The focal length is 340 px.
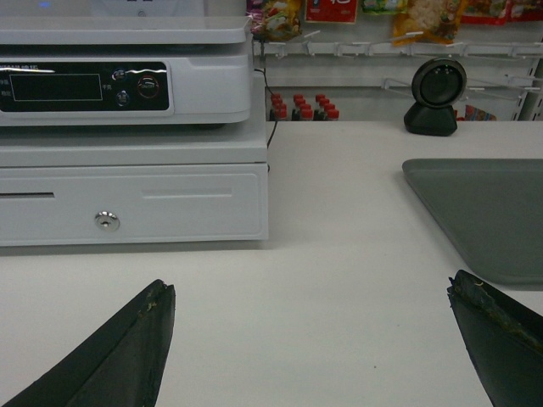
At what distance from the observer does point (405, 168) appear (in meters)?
0.483

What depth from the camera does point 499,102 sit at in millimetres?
1165

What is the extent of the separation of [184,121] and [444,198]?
1.069ft

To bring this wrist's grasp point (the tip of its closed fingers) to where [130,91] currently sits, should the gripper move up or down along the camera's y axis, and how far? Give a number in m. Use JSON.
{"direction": "up", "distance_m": 0.115}

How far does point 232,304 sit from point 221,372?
60mm

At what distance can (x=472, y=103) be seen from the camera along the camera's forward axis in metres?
1.161

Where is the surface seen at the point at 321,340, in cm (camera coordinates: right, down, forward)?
(3.2, 9.5, 25.1)

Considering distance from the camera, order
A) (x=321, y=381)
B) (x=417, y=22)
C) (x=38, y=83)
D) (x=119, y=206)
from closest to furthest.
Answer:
(x=321, y=381) → (x=38, y=83) → (x=119, y=206) → (x=417, y=22)

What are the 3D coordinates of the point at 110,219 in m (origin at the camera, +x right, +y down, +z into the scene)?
(-0.151, 0.008, 0.309)

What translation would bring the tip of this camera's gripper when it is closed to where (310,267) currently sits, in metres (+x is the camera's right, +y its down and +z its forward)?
(0.021, 0.031, 0.221)

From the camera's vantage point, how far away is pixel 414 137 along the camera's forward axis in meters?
0.650

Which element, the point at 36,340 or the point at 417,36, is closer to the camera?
the point at 36,340

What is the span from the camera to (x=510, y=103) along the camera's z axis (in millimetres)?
1171

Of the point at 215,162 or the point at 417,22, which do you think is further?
the point at 417,22

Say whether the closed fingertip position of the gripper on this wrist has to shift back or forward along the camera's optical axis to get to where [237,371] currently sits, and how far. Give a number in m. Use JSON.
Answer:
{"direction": "forward", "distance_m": 0.129}

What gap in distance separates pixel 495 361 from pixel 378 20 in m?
1.145

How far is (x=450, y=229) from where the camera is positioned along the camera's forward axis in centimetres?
35.9

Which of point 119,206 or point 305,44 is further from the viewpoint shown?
point 305,44

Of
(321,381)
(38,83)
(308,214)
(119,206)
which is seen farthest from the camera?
(308,214)

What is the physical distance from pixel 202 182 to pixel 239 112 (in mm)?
69

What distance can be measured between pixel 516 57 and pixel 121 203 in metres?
1.280

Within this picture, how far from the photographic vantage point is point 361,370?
230 mm

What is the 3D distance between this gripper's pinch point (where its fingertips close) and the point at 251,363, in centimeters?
16.0

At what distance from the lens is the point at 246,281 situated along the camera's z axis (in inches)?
11.93

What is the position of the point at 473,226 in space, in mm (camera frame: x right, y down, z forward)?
(215, 18, 375)

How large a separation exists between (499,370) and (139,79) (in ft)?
0.917

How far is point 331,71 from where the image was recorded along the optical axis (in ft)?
3.585
